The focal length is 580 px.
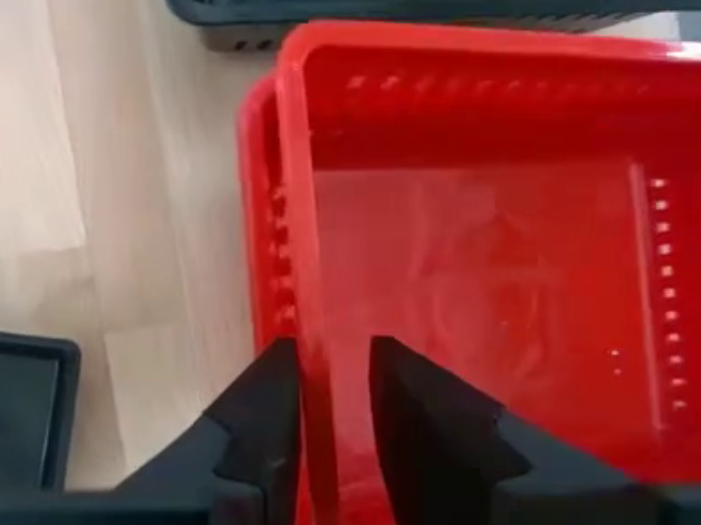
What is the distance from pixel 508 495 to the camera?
5.9cm

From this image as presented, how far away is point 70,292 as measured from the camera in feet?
0.938

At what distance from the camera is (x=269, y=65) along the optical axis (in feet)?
1.066

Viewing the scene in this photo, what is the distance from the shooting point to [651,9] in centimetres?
30.9

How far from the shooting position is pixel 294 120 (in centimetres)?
10.9

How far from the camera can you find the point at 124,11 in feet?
0.992

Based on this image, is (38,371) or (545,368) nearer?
(545,368)

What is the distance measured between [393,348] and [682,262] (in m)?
0.184

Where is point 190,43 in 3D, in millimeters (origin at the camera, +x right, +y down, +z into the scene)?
(-88, -120, 312)

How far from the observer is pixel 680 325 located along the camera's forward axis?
243 mm

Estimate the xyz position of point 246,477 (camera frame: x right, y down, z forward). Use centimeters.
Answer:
(-1.1, 2.2, 5.8)

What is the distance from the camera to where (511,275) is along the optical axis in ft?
0.719

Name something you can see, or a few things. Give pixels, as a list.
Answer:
- red plastic mesh-sided basket (513, 221)

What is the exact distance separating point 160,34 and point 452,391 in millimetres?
290

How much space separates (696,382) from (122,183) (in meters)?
0.274

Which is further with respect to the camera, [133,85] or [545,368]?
[133,85]

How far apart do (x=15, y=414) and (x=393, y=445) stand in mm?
259

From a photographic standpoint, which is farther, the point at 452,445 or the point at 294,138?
the point at 294,138
